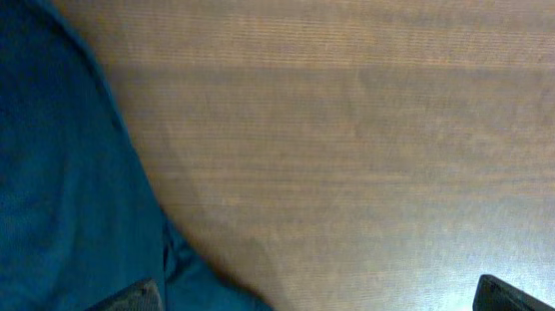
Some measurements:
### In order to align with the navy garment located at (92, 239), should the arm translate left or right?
Confirmed: left.

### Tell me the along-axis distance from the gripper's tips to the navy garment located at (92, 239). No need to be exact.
About 0.09 m along the axis.

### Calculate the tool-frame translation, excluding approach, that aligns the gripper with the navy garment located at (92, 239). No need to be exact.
It's 0.14 m left and 0.05 m down.

